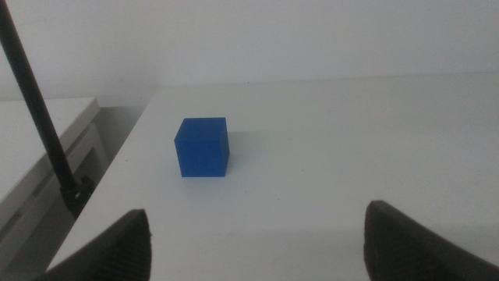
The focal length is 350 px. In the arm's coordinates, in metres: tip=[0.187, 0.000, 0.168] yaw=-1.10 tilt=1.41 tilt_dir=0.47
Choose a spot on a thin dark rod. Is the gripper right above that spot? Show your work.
Thin dark rod: pixel (39, 117)
Spot straight below the gripper: below the image
Error right in the image ≈ -0.250 m
Error up in the image ≈ 0.287 m
Image right, in the arm's axes = (cos(yaw), sin(yaw)) = (cos(-1.10), sin(-1.10)) = (0.454, -0.891)
Image up, in the arm's axes = (-sin(yaw), cos(yaw)) = (0.891, 0.454)
Move = error right * image right + error up * image up = -0.250 * (0.454, -0.891) + 0.287 * (0.891, 0.454) = (0.142, 0.353) m
Target = tip + move = (0.187, 0.000) + (0.142, 0.353) = (0.329, 0.353) m
Distance to move = sqrt(0.142^2 + 0.353^2) = 0.380 m
Lined up (within 0.02 m)? 0.380 >= 0.02, so no
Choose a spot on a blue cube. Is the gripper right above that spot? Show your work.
Blue cube: pixel (201, 147)
Spot straight below the gripper: below the image
Error right in the image ≈ -0.057 m
Error up in the image ≈ 0.228 m
Image right, in the arm's axes = (cos(yaw), sin(yaw)) = (cos(-1.10), sin(-1.10)) = (0.454, -0.891)
Image up, in the arm's axes = (-sin(yaw), cos(yaw)) = (0.891, 0.454)
Move = error right * image right + error up * image up = -0.057 * (0.454, -0.891) + 0.228 * (0.891, 0.454) = (0.177, 0.154) m
Target = tip + move = (0.187, 0.000) + (0.177, 0.154) = (0.364, 0.154) m
Distance to move = sqrt(0.177^2 + 0.154^2) = 0.235 m
Lined up (within 0.02 m)? 0.235 >= 0.02, so no
